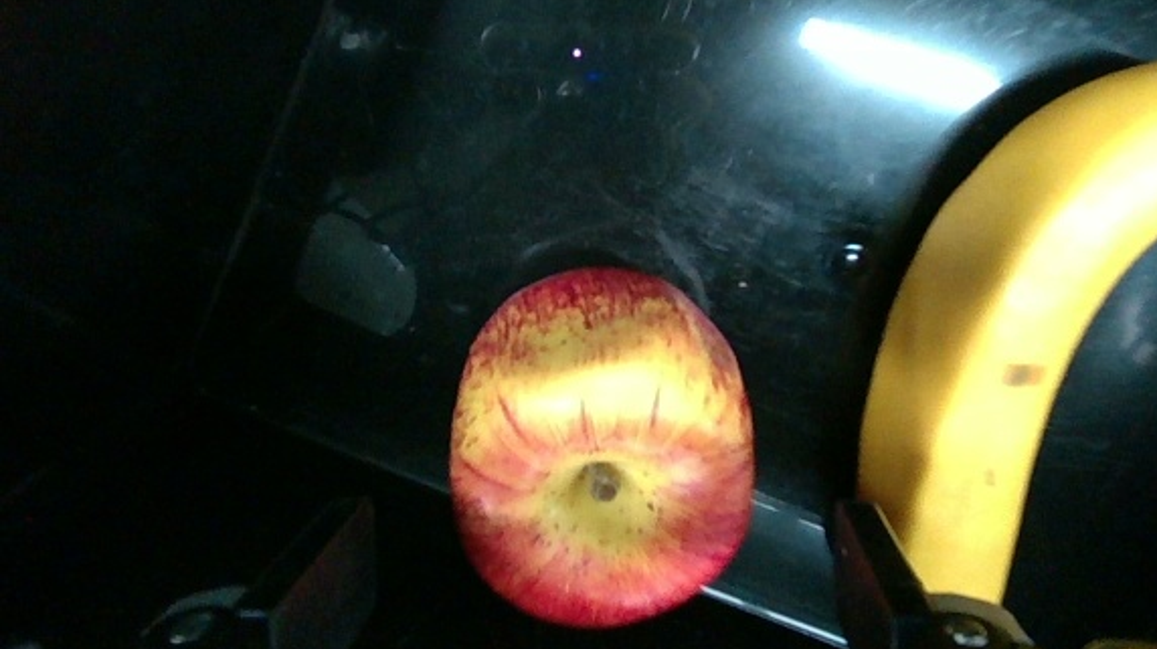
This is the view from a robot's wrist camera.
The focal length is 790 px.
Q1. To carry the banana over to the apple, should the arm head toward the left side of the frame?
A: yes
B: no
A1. A

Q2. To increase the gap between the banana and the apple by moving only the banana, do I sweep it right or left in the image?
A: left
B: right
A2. B

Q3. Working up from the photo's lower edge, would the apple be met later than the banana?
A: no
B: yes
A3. A

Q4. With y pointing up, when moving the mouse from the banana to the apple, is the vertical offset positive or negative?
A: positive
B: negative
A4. B

